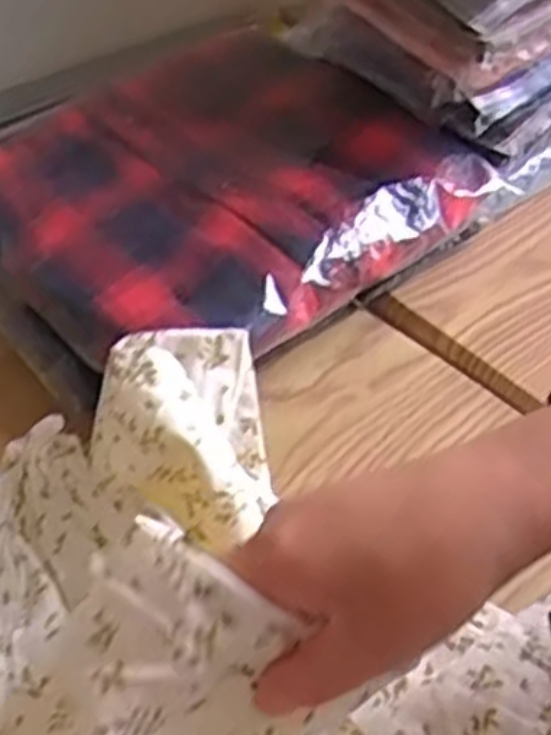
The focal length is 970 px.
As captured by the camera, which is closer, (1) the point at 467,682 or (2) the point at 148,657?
(2) the point at 148,657

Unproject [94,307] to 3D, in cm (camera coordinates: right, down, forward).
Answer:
(-9.2, -3.1, 49.6)

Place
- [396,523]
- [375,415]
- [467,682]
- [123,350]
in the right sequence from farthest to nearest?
1. [375,415]
2. [123,350]
3. [467,682]
4. [396,523]

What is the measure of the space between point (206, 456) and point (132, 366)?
0.219 ft

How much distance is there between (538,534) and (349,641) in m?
0.069

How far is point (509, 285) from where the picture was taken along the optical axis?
0.583 metres

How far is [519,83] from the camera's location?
575 millimetres

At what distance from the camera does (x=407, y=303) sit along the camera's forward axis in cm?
58.6

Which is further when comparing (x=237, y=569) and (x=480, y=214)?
(x=480, y=214)

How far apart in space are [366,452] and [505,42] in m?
0.247

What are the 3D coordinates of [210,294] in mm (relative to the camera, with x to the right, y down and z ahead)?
(-34, -38, 504)

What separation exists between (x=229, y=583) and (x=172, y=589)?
19mm

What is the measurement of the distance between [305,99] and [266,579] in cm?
40.0

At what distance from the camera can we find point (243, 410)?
1.557ft

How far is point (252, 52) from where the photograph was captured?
673 mm

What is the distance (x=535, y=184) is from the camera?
0.652m

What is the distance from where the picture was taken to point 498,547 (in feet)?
0.962

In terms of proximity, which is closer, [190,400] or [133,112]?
[190,400]

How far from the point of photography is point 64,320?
50.9 cm

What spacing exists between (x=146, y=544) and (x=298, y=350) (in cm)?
25.7

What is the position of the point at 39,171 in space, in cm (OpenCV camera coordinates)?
(-14.0, -11.7, 57.7)

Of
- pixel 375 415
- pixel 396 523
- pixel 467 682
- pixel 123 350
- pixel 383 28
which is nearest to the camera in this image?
pixel 396 523

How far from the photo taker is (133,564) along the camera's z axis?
328 millimetres
